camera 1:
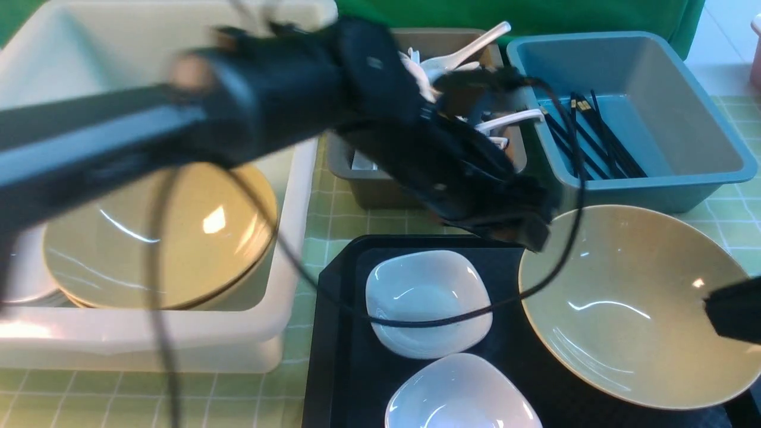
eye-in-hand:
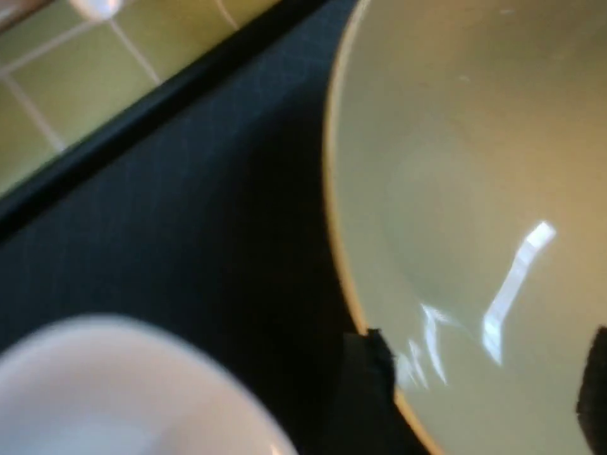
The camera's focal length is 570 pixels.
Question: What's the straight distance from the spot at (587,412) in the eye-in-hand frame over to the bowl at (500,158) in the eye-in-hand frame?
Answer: 195 millimetres

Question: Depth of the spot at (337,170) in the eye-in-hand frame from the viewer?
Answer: 175 millimetres

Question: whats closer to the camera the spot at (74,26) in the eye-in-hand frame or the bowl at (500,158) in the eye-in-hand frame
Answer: the spot at (74,26) in the eye-in-hand frame

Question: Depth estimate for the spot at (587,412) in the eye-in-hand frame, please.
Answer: 120 millimetres

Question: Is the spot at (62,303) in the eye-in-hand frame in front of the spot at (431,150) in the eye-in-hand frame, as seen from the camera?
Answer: yes

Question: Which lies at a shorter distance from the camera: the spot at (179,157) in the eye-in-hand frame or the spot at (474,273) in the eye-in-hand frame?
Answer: the spot at (179,157) in the eye-in-hand frame

